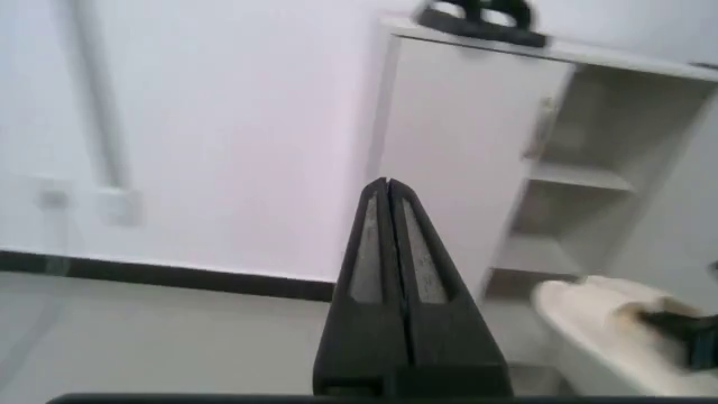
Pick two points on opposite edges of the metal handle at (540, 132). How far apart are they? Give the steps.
Physical size ≈ 9.3 cm
Opposite edges: (533, 157), (551, 98)
Apparent size = sqrt((551 - 533)^2 + (157 - 98)^2) = 62 px
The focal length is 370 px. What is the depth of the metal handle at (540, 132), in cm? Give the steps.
Distance = focal length * physical size / apparent size = 370 * 9.3 / 62 = 55.5 cm
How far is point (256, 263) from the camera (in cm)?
105.5
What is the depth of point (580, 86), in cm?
82.5
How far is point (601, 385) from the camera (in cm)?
73.9
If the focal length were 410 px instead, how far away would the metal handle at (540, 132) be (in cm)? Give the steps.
Distance = focal length * physical size / apparent size = 410 * 9.3 / 62 = 61.5 cm
